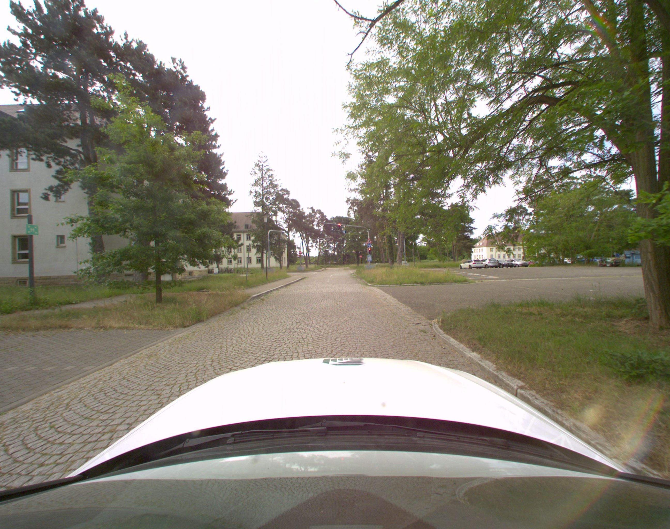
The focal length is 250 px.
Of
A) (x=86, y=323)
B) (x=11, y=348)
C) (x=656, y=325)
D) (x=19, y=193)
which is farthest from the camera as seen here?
(x=19, y=193)

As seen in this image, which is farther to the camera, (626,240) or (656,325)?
(656,325)

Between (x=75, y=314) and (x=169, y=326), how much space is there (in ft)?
11.3

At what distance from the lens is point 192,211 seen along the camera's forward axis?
32.2 ft

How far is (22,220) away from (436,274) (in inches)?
1240

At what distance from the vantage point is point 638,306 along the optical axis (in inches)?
182

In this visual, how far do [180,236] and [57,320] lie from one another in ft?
12.2

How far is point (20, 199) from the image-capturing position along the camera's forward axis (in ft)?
65.8

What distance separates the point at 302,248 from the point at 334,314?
175ft

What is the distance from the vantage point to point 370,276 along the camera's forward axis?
68.1ft

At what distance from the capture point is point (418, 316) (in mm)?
7203

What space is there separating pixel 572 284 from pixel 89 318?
66.1 feet

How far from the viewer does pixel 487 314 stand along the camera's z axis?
5.73 meters

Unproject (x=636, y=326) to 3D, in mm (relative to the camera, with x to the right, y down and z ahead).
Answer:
(5164, 1089, 4363)

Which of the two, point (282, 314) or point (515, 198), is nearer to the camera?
point (515, 198)

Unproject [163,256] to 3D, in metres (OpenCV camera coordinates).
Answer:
(-5.89, -0.22, 8.39)

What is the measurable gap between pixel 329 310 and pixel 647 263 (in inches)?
267

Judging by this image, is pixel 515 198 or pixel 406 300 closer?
pixel 515 198

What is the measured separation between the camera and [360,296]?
1136 centimetres

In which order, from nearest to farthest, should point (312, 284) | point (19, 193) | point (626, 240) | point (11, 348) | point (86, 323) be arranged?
point (626, 240) → point (11, 348) → point (86, 323) → point (312, 284) → point (19, 193)

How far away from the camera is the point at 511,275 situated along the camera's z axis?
20152mm

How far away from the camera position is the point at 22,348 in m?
5.12

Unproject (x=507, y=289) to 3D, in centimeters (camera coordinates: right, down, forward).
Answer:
(808, 125, 1208)
